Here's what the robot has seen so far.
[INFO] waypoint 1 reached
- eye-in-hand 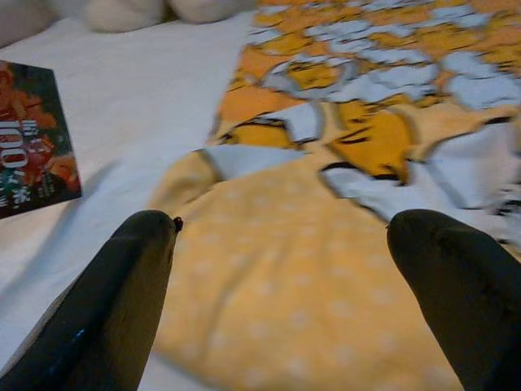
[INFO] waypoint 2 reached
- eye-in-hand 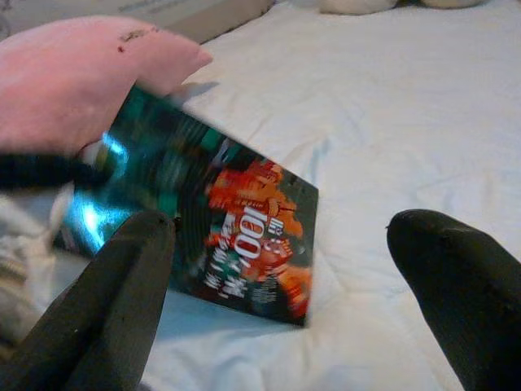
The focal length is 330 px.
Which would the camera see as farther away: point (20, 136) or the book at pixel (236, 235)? Point (20, 136) is further.
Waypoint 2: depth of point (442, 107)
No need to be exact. I'd estimate 46cm.
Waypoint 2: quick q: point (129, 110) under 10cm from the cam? no
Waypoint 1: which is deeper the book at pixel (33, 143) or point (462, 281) It's the book at pixel (33, 143).
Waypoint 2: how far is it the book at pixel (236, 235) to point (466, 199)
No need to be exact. Approximately 22cm.
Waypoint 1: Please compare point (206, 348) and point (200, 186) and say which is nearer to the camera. Point (206, 348) is closest.
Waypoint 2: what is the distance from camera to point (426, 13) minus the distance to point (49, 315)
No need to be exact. Point (426, 13) sits 80cm further back.
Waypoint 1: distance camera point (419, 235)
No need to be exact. The camera is 9cm from point (419, 235).
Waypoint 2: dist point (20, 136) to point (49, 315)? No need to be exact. ~39cm
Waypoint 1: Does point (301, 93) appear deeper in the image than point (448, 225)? yes
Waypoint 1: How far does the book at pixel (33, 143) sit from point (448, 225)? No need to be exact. Roughly 37cm.
